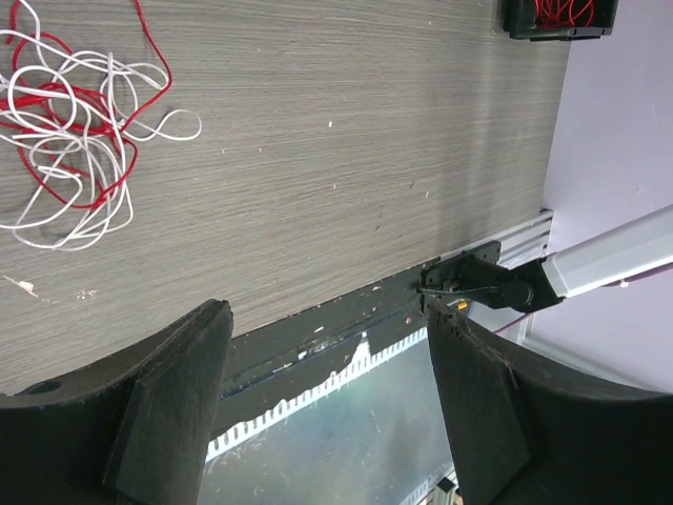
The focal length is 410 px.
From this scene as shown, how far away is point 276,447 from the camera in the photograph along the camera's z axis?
0.472m

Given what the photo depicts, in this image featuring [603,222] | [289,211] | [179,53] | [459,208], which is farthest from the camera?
[603,222]

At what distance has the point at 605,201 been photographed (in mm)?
737

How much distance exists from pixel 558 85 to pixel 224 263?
635 millimetres

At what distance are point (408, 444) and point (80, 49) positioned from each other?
26.68 inches

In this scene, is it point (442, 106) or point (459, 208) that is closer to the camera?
point (442, 106)

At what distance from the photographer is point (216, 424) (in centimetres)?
40.3

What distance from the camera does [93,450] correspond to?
0.206 feet

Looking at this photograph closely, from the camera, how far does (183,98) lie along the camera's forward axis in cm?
30.1

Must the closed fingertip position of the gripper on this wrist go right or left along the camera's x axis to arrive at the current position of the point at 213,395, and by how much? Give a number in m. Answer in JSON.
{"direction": "left", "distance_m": 0.035}

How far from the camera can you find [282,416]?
46.4 cm

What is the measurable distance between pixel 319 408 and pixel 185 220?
293 mm

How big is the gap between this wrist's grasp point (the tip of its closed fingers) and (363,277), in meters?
0.343

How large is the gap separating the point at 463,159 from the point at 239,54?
345 mm

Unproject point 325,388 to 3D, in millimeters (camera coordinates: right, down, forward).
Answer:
(-15, 162, 499)

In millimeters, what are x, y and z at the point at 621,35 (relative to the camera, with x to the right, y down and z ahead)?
(455, -351, 654)

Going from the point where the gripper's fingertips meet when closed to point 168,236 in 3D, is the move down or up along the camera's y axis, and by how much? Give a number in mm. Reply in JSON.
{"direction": "up", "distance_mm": 33}

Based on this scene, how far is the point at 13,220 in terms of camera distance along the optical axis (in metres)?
0.256

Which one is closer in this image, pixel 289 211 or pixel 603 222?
pixel 289 211

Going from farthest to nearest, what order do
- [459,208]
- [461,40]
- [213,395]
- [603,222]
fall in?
1. [603,222]
2. [459,208]
3. [461,40]
4. [213,395]

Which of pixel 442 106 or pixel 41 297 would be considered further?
pixel 442 106

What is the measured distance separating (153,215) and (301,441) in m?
0.330

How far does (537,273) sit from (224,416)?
406mm

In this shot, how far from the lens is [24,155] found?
0.250 m

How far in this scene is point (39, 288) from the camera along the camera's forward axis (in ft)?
0.905

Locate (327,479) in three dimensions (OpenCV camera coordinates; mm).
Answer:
(-14, 305, 558)

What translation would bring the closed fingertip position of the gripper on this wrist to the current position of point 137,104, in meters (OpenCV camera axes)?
(-0.128, -0.117, 0.119)
